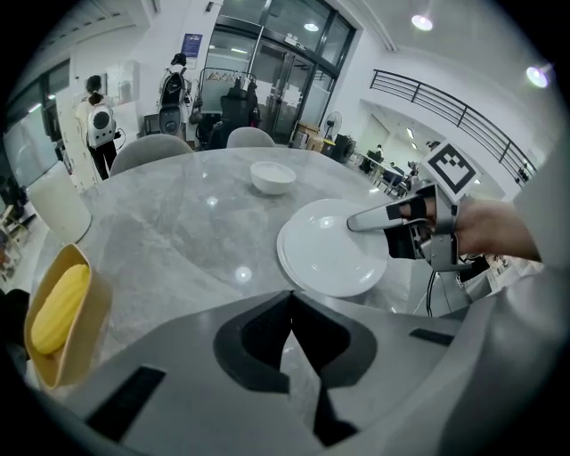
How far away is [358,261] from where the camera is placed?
17.3 centimetres

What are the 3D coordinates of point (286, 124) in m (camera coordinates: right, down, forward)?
(-0.047, -2.696, 3.055)

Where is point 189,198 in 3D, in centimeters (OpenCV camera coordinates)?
(-19.2, -5.4, 22.4)

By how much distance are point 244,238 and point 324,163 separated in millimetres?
584

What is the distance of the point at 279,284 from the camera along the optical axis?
0.548 feet

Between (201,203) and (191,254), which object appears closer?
(191,254)

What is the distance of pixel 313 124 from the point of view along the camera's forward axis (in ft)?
11.149

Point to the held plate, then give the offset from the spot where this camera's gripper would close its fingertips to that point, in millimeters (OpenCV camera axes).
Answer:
[329, 253], offset (50, -15, 73)

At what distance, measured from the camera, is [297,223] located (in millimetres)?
205

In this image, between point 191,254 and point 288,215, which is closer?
point 191,254

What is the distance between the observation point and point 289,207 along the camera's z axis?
0.933 feet

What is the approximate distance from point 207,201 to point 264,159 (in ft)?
0.951

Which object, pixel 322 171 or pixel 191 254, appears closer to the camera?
pixel 191 254

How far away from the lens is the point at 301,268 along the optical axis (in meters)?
0.175

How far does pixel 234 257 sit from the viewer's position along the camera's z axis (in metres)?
0.175

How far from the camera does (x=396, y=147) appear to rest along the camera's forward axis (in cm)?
362.2

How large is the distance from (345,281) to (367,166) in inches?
180.63

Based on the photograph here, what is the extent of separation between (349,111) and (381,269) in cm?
507.2
